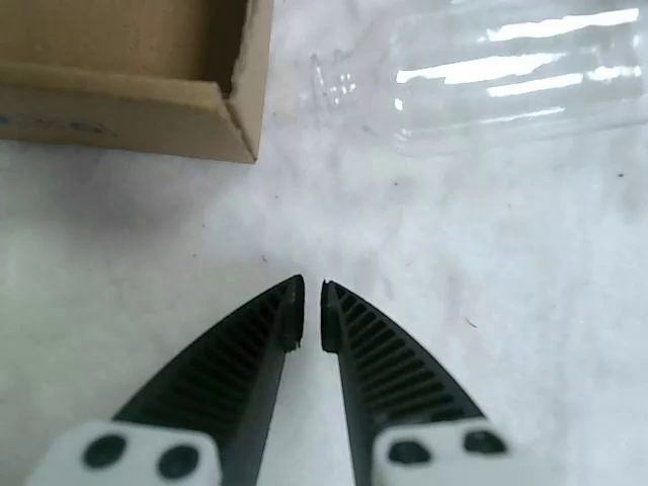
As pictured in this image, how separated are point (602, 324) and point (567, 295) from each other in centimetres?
1.8

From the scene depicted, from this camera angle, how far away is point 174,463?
74mm

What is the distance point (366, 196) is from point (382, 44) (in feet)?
0.191

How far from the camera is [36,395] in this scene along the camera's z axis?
0.166 meters

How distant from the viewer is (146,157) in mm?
171

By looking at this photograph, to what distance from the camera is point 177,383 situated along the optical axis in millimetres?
95

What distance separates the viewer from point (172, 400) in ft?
0.296

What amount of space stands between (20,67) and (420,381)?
0.109 meters

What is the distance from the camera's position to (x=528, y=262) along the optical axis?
0.179m

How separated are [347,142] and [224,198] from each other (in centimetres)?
5.2

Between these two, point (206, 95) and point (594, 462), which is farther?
point (594, 462)

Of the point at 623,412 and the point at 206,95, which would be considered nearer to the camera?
the point at 206,95

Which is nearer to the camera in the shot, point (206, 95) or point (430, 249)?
point (206, 95)

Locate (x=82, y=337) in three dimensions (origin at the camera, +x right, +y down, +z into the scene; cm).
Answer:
(-9.2, 3.5, 16.8)

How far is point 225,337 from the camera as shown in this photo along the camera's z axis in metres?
0.111

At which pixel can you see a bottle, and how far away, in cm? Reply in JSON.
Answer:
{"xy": [506, 76], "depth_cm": 17.4}

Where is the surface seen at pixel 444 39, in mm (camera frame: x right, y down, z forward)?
(42, -76, 172)

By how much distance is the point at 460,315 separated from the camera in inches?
6.95
